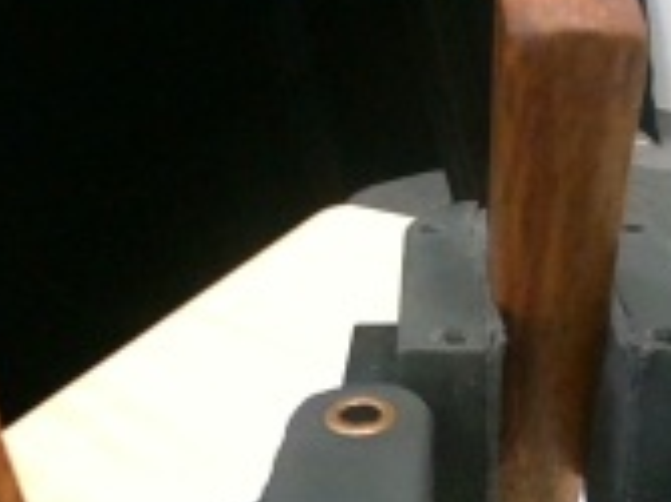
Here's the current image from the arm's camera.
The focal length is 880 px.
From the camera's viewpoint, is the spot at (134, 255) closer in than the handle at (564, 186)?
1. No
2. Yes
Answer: 1.
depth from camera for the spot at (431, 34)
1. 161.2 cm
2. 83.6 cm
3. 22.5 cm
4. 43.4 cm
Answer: 1.
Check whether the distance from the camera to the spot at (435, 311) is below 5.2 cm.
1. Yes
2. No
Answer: 2.
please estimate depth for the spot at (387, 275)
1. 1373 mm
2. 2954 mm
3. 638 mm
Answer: 3.
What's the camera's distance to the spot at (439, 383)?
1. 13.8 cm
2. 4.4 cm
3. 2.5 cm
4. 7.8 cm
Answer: 4.
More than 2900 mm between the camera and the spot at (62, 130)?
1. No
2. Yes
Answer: 1.
